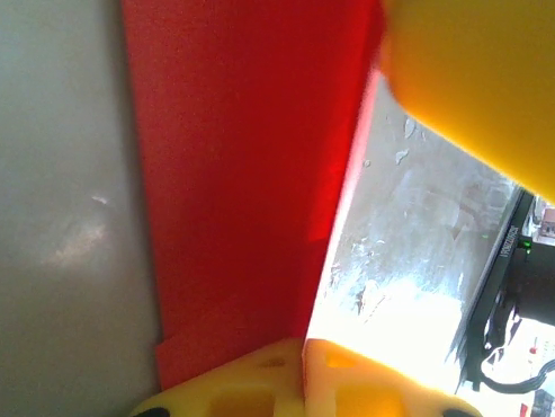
Input: Compute the depth of the paper at (241, 151) in camera coordinates. Report lengths in inches. Tell me briefly.
Output: The paper at (241, 151) sits about 3.0 inches away.
Input: Compute the depth of the surface at (234, 194) in camera coordinates. Report lengths in inches. Tell me briefly.
Output: The surface at (234, 194) sits about 3.1 inches away.
Input: Compute the depth of the surface at (401, 303) in camera coordinates. Report lengths in inches. Tell me briefly.
Output: The surface at (401, 303) sits about 6.5 inches away.
Input: Compute the depth of the surface at (507, 49) in camera coordinates. Report lengths in inches. Tell me briefly.
Output: The surface at (507, 49) sits about 1.8 inches away.
